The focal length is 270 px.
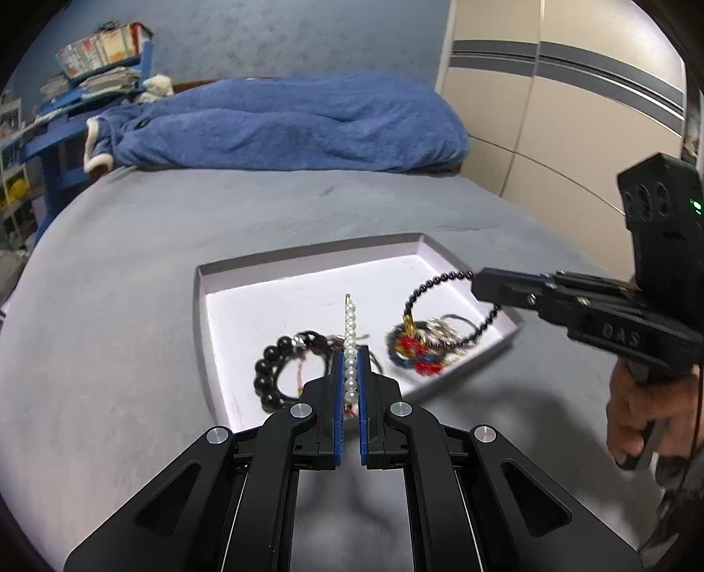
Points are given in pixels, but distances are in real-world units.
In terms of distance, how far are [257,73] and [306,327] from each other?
1.607 metres

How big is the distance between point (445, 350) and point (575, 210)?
1.256 meters

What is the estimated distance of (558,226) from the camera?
1030 millimetres

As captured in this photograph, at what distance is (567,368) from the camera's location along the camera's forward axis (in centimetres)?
24.0

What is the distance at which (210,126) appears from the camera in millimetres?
651

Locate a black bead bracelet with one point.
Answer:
(273,370)

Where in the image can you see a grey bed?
[132,308]

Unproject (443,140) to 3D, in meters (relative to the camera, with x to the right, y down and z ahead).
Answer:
(0.318, -0.528, 0.806)

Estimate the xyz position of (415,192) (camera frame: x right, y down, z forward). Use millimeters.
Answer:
(169, -263, 678)

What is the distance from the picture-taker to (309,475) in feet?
0.472

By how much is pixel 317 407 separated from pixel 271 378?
0.121 meters

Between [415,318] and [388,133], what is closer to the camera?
[415,318]

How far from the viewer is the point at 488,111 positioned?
1213 millimetres

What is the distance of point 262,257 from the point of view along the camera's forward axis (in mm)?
270

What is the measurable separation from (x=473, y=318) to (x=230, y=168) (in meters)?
0.771

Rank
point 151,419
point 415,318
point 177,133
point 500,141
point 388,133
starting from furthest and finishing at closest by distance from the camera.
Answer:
point 500,141 > point 388,133 > point 177,133 > point 415,318 > point 151,419

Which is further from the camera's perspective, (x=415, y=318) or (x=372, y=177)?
(x=372, y=177)

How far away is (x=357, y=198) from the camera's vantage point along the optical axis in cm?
55.7

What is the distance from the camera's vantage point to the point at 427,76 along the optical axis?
4.678 feet
